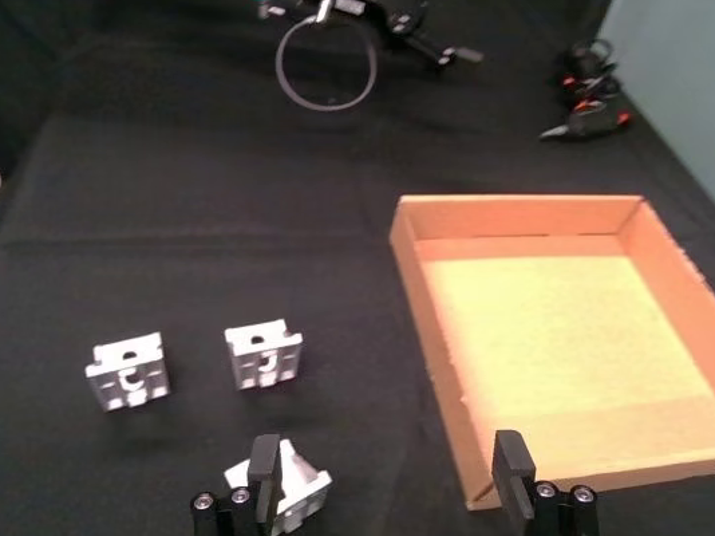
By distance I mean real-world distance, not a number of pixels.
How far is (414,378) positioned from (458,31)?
485 mm

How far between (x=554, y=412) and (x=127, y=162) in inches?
13.87

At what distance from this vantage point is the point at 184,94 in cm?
46.7

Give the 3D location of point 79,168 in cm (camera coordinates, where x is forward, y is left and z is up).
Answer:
(38.9, 20.8, 7.5)

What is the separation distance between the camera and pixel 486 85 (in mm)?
569

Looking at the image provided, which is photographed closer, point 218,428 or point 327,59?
point 218,428

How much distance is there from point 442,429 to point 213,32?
456 mm

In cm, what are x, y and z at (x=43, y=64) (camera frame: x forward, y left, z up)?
(99.7, 60.7, 39.3)

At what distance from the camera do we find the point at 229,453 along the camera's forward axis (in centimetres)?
27.6

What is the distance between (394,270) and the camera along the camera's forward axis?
1.238 feet

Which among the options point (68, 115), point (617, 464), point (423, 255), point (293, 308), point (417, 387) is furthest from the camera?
point (68, 115)

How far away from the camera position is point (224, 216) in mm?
383

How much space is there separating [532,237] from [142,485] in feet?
1.065

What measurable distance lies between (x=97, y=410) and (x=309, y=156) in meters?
0.257

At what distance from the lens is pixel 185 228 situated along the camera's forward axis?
1.212 ft

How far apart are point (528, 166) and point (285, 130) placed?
224 mm

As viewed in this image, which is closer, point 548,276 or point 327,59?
point 548,276

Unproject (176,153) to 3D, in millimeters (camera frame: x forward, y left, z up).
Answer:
(417, 145, 92)

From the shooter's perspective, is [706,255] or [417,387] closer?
[417,387]

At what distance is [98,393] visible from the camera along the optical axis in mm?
260

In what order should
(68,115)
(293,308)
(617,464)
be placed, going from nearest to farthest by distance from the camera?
(617,464) < (293,308) < (68,115)

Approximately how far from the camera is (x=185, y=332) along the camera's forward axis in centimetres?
31.7

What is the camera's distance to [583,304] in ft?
1.281
